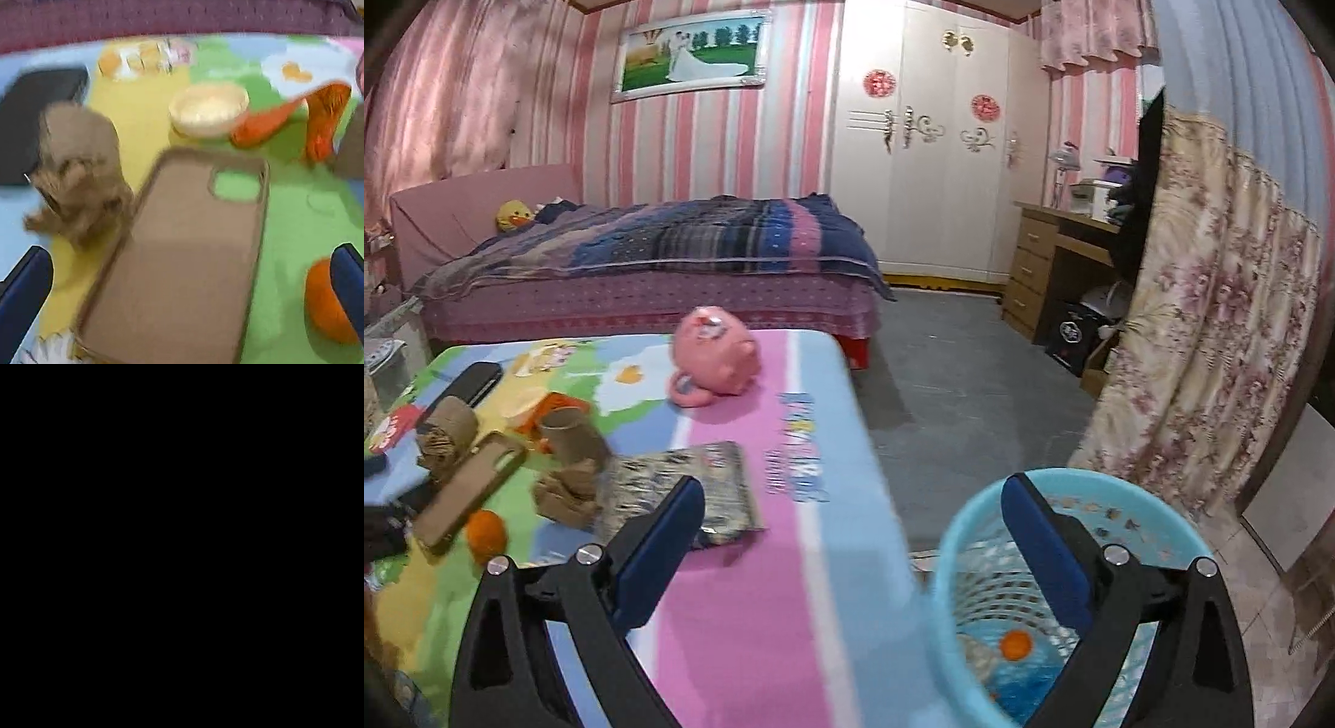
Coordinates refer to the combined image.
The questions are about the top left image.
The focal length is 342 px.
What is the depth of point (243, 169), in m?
0.23
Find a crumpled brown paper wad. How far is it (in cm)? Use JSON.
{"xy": [82, 173], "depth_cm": 16.9}
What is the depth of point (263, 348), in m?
0.14
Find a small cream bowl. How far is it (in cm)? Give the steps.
Location: (208, 109)
Endpoints: (168, 109), (247, 109)
Apparent size = 247 − 168 = 79 px
True size ≈ 6.1 cm
Distance = focal length × true size ÷ apparent size = 342 × 6.1 ÷ 79 = 26.4 cm
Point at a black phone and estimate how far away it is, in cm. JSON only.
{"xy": [24, 126], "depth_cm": 24.9}
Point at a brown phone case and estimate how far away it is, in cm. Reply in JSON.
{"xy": [184, 261], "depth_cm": 17.3}
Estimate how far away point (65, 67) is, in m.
0.32
